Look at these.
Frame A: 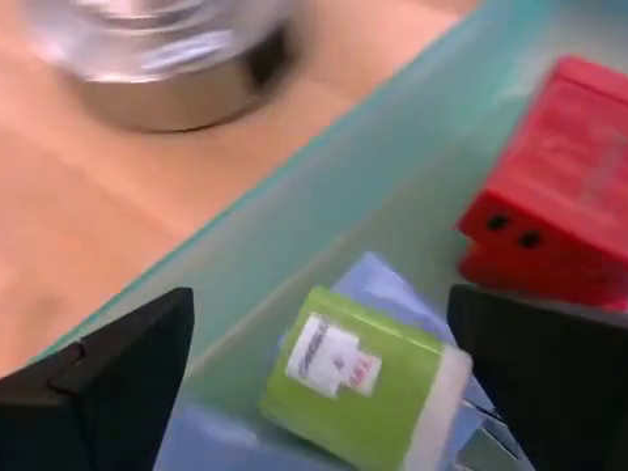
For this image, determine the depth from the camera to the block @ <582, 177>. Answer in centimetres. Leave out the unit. 11.3
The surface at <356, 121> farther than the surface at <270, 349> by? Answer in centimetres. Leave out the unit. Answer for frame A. 3.8
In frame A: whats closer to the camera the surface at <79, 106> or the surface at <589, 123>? surface at <589, 123>
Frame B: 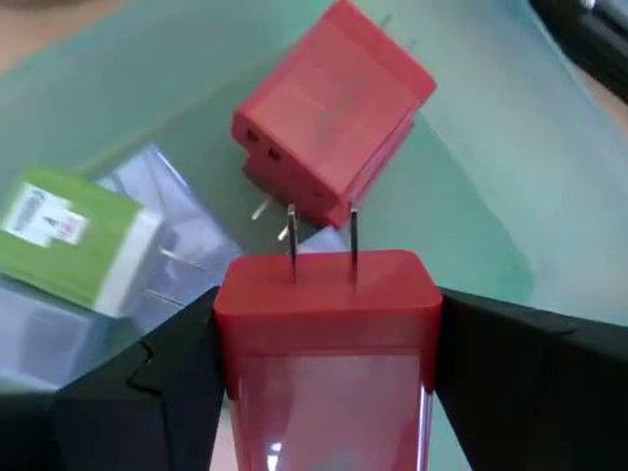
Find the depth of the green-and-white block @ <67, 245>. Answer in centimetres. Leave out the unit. 10.7
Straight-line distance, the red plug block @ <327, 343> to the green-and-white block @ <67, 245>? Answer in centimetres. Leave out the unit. 7.4
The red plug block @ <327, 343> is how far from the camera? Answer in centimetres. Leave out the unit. 8.4
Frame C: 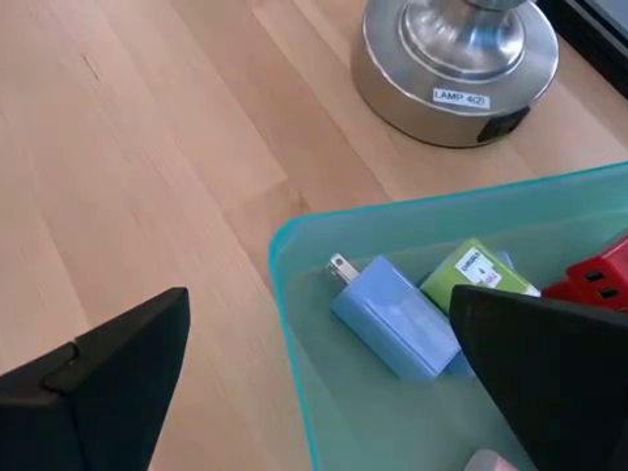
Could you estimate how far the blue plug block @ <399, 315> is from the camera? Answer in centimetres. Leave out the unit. 19.5
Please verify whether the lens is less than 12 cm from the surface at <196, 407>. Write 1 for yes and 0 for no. 0
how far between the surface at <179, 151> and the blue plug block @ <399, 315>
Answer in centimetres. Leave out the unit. 16.8
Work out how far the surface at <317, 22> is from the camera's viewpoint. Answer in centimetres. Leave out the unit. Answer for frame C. 31.5
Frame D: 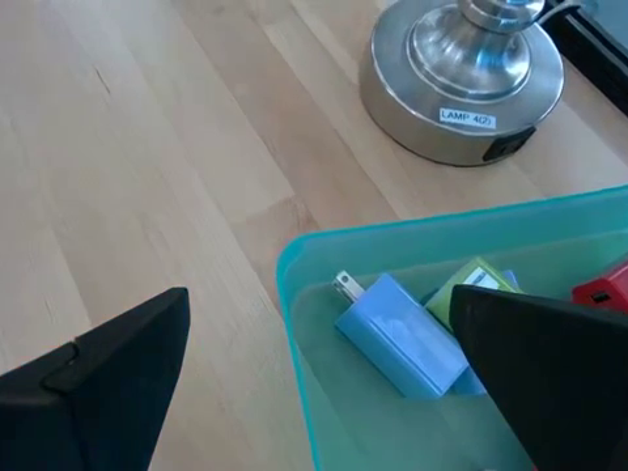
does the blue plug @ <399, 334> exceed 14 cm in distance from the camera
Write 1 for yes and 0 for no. 1
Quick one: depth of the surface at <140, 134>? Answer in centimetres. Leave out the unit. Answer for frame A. 19.0
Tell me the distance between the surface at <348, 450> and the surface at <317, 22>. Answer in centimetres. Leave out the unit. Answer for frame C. 28.4
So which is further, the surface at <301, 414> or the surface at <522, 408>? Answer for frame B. surface at <301, 414>
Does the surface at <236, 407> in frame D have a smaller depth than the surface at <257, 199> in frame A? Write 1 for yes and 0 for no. 0
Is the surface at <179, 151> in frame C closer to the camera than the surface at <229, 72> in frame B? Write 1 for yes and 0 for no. 0
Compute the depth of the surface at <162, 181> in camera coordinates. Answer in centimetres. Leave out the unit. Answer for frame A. 18.1
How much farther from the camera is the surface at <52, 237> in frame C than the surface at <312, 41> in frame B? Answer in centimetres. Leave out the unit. 9.8
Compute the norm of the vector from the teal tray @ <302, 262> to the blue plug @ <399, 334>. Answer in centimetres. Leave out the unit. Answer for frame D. 5.6
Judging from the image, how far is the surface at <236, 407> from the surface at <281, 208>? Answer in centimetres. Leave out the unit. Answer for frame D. 11.7
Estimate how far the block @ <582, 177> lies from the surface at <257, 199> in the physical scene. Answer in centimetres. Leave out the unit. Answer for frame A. 11.2
